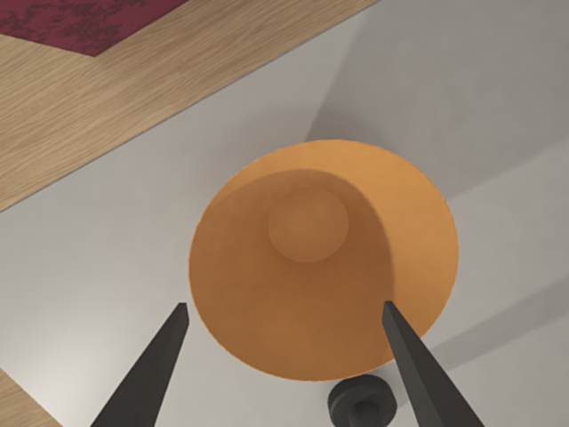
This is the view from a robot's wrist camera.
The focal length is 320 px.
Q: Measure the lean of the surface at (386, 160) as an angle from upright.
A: 25°
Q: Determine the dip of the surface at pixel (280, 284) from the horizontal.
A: 59°
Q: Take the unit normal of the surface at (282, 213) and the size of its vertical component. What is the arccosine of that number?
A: 0°
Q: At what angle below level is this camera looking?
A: 71°
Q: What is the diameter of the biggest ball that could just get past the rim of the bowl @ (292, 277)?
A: 0.21 m
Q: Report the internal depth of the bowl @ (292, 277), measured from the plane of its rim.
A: 0.11 m
